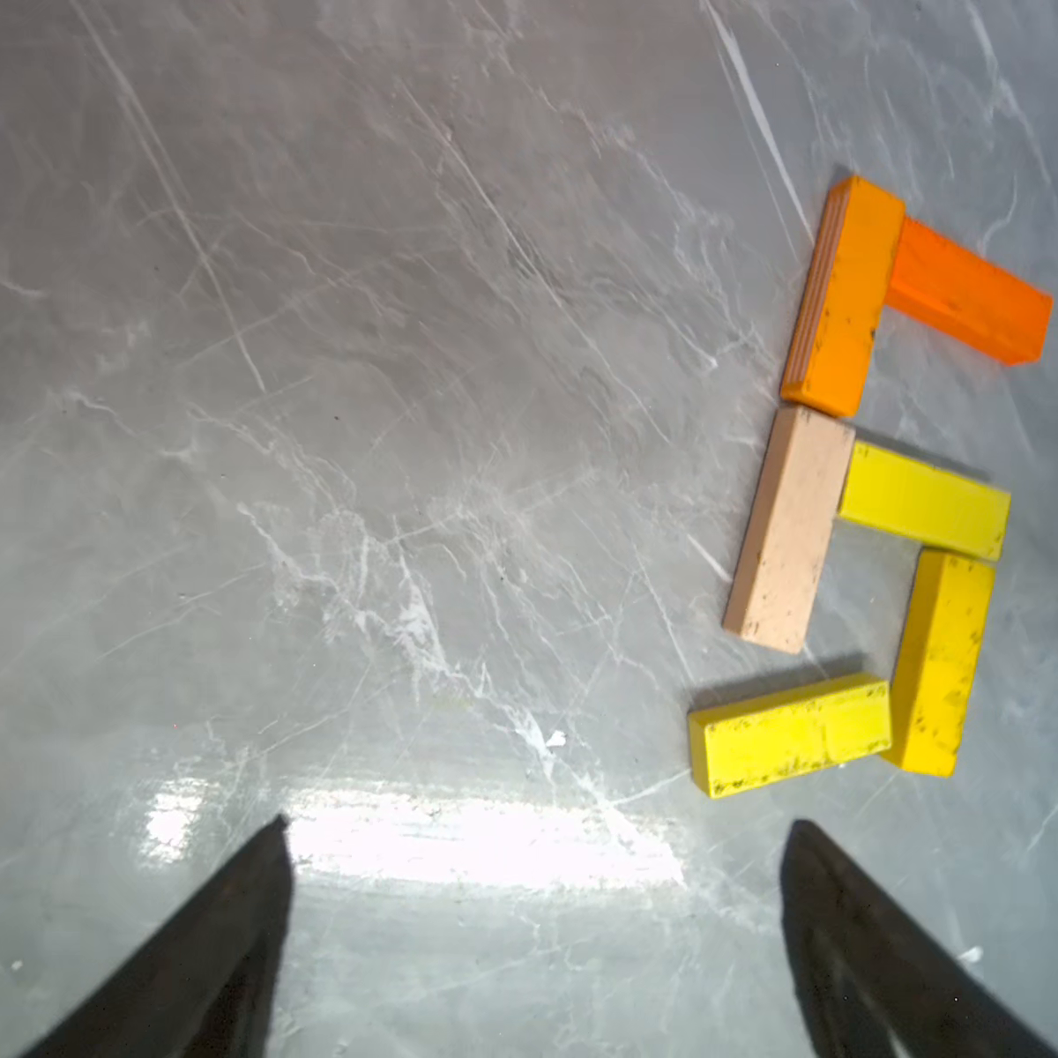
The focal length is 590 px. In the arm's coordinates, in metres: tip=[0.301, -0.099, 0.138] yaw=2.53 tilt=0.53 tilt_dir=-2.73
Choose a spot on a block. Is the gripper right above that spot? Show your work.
Block: at (780, 736)
Spot straight below the gripper: (443, 664)
Gap right in the picture ~ 0.133 m
Gap up in the picture ~ -0.034 m
Picture right, in the arm's axes = (cos(yaw), sin(yaw)) = (cos(2.53), sin(2.53)) = (-0.819, 0.574)
Picture up, in the arm's axes = (-sin(yaw), cos(yaw)) = (-0.574, -0.819)
Move = gap right * picture right + gap up * picture up = 0.133 * (-0.819, 0.574) + (-0.034) * (-0.574, -0.819) = (-0.089, 0.104) m
Goal = tip + move = (0.301, -0.099) + (-0.089, 0.104) = (0.212, 0.005) m
Distance to move = sqrt((-0.089)**2 + 0.104**2) = 0.137 m
Lined up (within 0.02 m)? 0.137 >= 0.02, so no
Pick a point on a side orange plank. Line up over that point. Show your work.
Side orange plank: at (962, 295)
Spot straight below the gripper: (443, 664)
Gap right in the picture ~ 0.221 m
Gap up in the picture ~ 0.136 m
Picture right, in the arm's axes = (cos(yaw), sin(yaw)) = (cos(2.53), sin(2.53)) = (-0.819, 0.574)
Picture up, in the arm's axes = (-sin(yaw), cos(yaw)) = (-0.574, -0.819)
Move = gap right * picture right + gap up * picture up = 0.221 * (-0.819, 0.574) + 0.136 * (-0.574, -0.819) = (-0.259, 0.015) m
Goal = tip + move = (0.301, -0.099) + (-0.259, 0.015) = (0.042, -0.084) m
Distance to move = sqrt((-0.259)**2 + 0.015**2) = 0.259 m
Already lined up (within 0.02 m)? 0.259 >= 0.02, so no
